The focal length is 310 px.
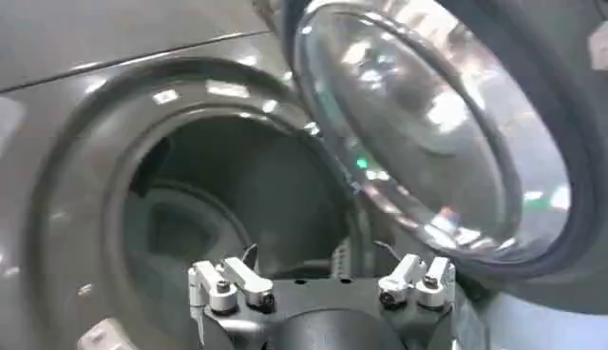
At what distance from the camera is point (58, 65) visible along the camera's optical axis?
401 mm

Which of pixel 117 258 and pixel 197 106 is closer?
pixel 117 258

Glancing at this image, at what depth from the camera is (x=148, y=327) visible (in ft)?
1.164

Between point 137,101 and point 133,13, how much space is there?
0.183 metres

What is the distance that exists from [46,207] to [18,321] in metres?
0.112

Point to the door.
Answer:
(427, 124)

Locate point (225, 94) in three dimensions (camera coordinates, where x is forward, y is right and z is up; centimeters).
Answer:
(54.9, -13.9, 14.8)

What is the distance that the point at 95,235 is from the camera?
35.7 centimetres

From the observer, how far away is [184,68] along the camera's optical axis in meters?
0.504

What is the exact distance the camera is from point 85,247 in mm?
348

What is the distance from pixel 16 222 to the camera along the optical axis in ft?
1.042

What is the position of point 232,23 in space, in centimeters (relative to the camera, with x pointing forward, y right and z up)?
(66.1, -15.4, 33.0)

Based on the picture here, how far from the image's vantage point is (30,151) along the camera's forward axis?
344 mm

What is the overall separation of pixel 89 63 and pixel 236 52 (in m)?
0.272

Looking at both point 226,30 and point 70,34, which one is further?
point 226,30

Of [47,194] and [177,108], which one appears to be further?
[177,108]

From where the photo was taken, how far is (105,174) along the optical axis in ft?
1.255

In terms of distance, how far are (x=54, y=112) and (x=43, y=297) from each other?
21.0 centimetres
